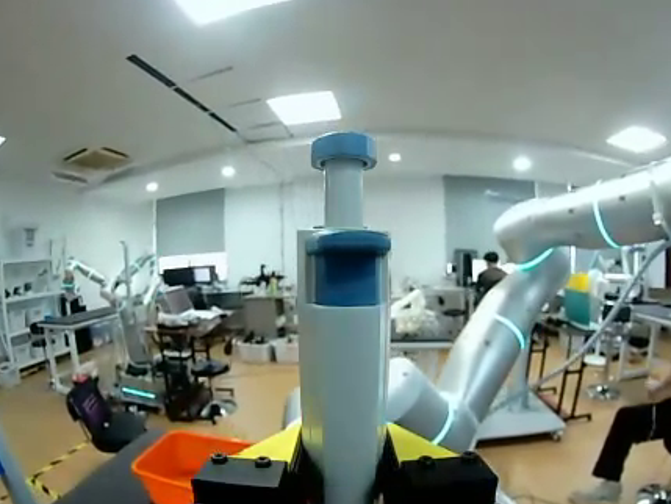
Input: what depth is the surface at [454, 97] at
(in meters) Digits only.
Output: 2.71
Input: what depth is the surface at [130, 374] at
(in meters) Digits only.
Output: 2.27
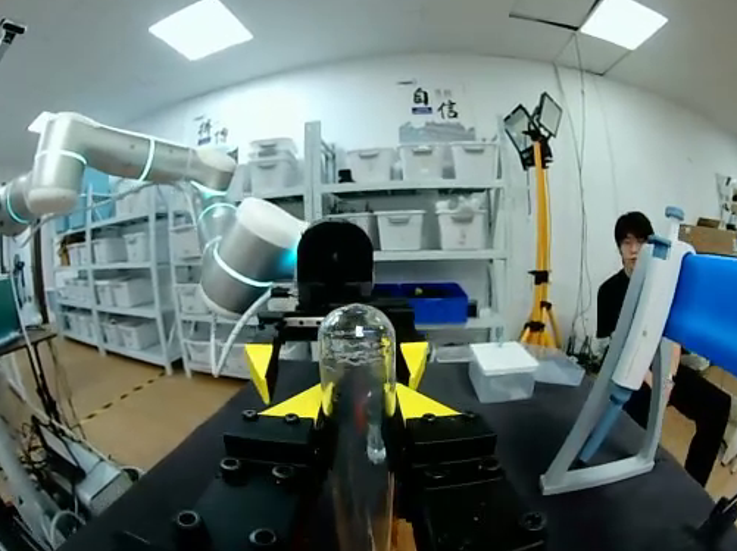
Input: what depth is the surface at [444, 266] at
(in meters) Digits only.
Output: 2.30
Input: what depth is the surface at [287, 24] at
(in meters) Digits only.
Output: 1.65
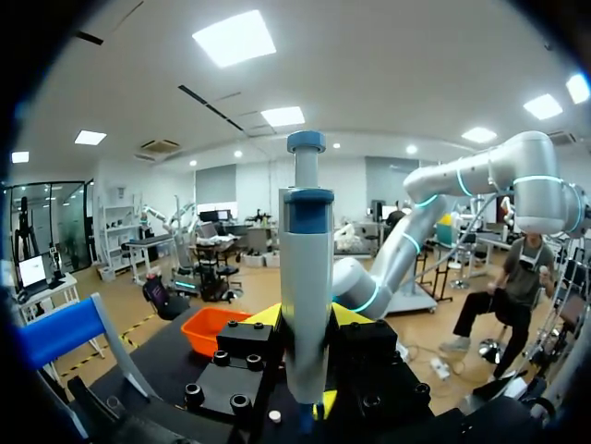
Input: what depth is the surface at [162, 189] at
(in meters) Digits only.
Output: 4.37
Input: what depth is the surface at [351, 228] at
(in meters) Digits only.
Output: 2.32
